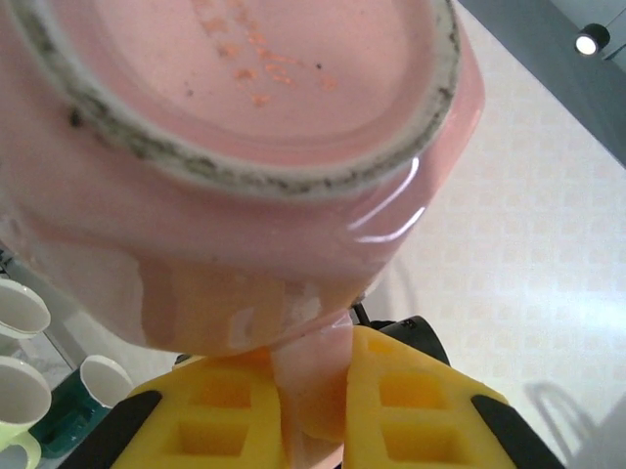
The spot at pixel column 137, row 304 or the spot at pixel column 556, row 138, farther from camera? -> The spot at pixel column 556, row 138
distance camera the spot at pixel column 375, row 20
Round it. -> ~7cm
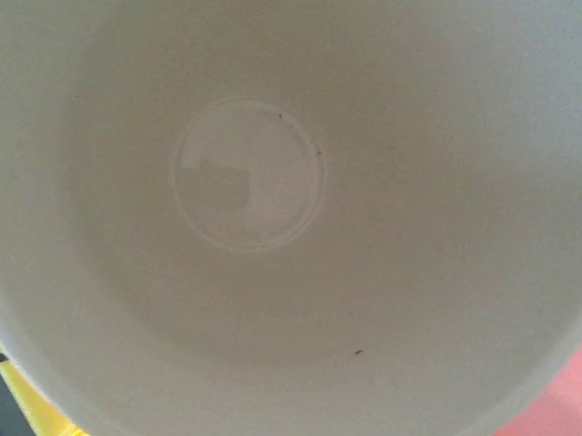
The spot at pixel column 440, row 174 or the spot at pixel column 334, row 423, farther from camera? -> The spot at pixel column 440, row 174
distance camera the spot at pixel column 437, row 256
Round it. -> ~9cm
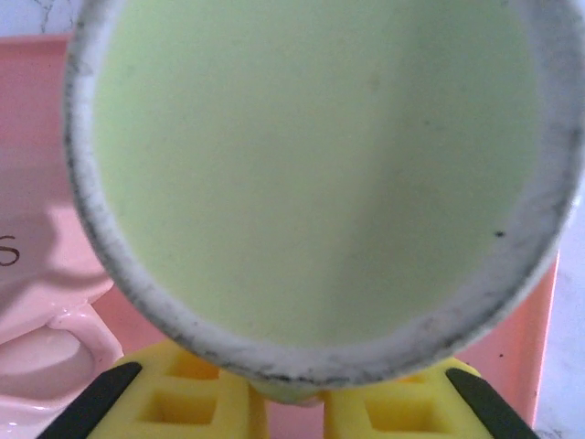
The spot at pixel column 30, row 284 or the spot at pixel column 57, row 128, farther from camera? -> The spot at pixel column 57, row 128
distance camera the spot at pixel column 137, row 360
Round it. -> ~7cm
